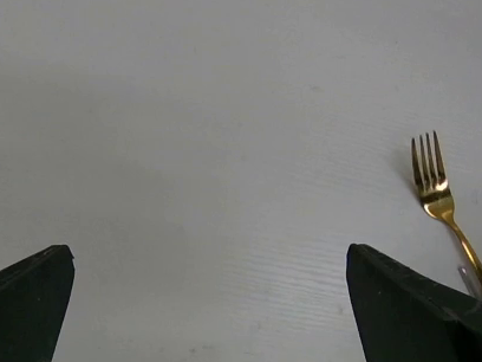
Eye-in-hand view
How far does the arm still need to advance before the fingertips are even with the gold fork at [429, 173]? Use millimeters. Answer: 127 millimeters forward.
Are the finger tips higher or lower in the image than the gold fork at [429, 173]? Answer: In the image, the finger tips appear lower than the gold fork at [429, 173].
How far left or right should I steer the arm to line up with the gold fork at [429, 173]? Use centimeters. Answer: My estimate is 14.3 centimeters to the right.
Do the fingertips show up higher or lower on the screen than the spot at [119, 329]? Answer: In the photo, the fingertips appear higher than the spot at [119, 329].
